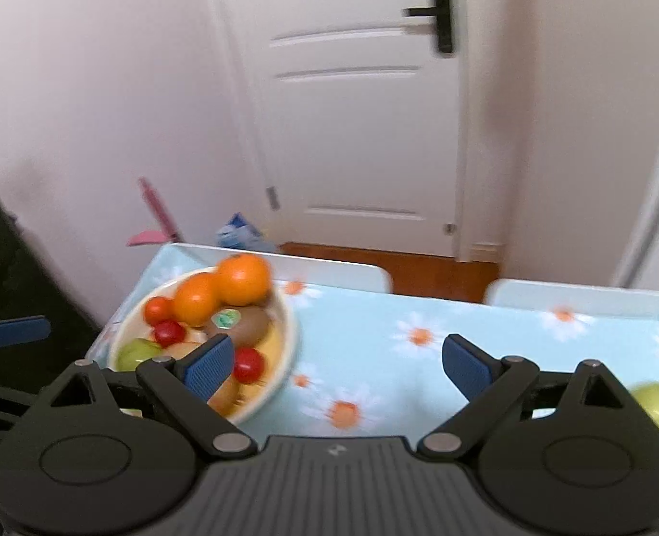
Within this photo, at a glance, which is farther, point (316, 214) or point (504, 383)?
point (316, 214)

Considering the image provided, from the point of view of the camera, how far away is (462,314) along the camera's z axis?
1.099ft

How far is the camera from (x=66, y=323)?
1.805 ft

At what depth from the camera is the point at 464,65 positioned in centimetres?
89.0

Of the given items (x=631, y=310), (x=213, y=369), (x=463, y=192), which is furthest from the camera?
(x=463, y=192)

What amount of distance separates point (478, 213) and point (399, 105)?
0.504m

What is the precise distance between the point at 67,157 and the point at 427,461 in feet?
2.935

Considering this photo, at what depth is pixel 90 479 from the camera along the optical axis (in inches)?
1.59

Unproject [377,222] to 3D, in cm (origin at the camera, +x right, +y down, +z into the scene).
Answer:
(19.4, -18.5, 143.1)

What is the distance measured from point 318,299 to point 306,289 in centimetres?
2.1

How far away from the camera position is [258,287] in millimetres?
326

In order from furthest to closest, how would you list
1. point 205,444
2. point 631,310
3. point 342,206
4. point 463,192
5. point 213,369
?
point 342,206 > point 463,192 > point 631,310 > point 213,369 > point 205,444

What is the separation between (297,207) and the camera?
4.913 feet

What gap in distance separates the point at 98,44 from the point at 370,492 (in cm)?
100.3

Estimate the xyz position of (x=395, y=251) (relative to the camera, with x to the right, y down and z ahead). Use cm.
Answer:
(28.4, -6.9, 151.9)

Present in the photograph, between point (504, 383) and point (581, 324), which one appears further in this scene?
point (581, 324)

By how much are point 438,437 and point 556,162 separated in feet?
2.514

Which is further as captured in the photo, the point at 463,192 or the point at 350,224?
the point at 350,224

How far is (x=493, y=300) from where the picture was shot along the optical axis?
330mm

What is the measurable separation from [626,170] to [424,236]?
1097mm

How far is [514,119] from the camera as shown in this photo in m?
0.952

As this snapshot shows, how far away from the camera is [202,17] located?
0.942 metres

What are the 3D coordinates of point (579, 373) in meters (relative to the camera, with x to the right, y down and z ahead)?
(0.066, 0.029, 0.075)
